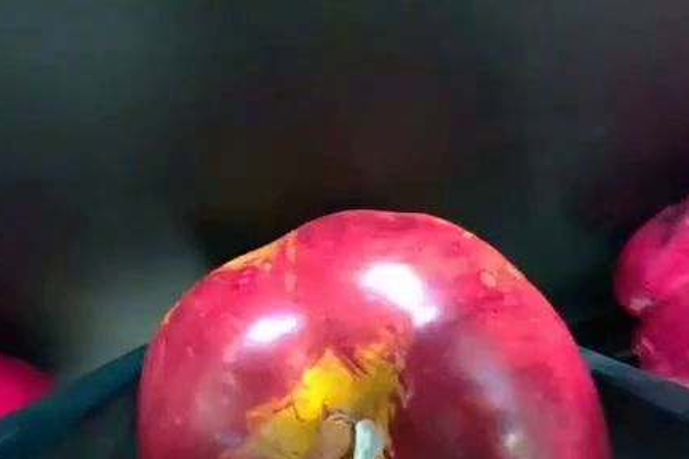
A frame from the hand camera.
Distance from the fingertips to the red apple @ (374,319): 4.2 cm.
